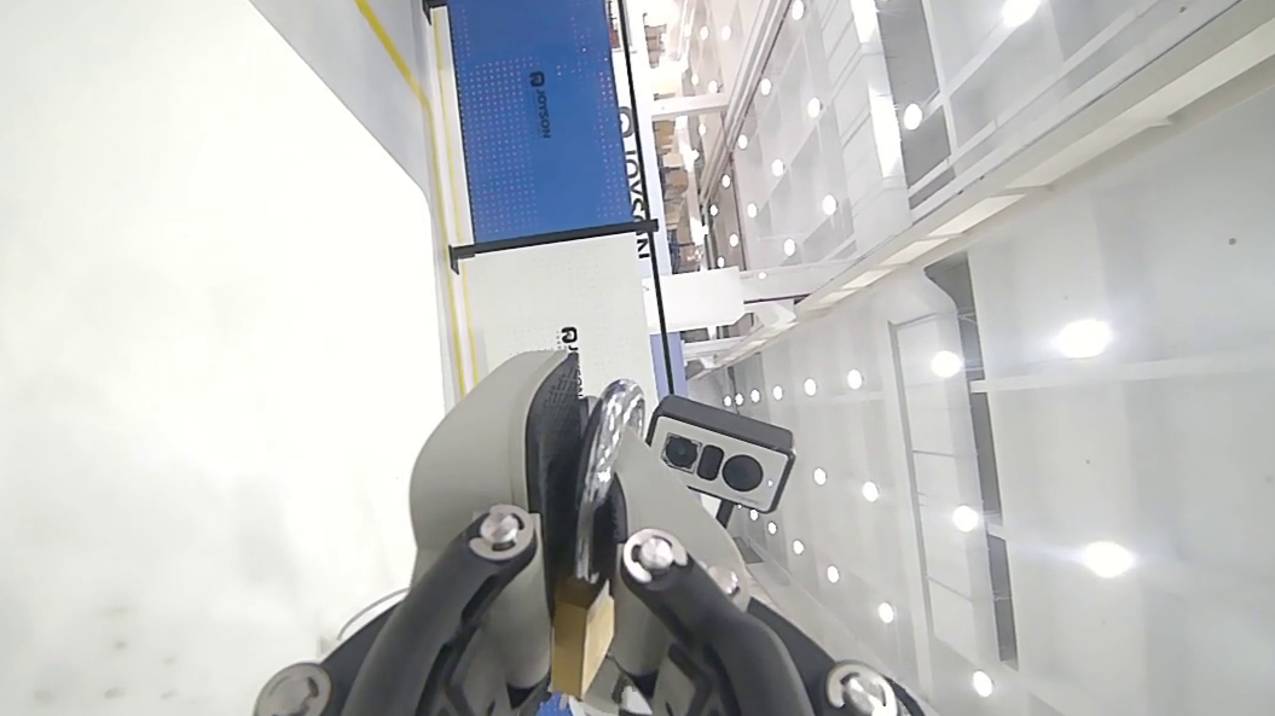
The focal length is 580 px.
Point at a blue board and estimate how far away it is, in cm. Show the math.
Location: (531, 51)
Edges: (460, 117), (617, 99)
Apparent size = sqrt((617 - 460)^2 + (117 - 99)^2) = 158 px
Actual size: about 82.6 cm
Distance from the camera = focal length * actual size / apparent size = 580 * 82.6 / 158 = 303.2 cm
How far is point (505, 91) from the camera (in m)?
2.971
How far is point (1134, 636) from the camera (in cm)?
478.1
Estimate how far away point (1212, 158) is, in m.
3.885
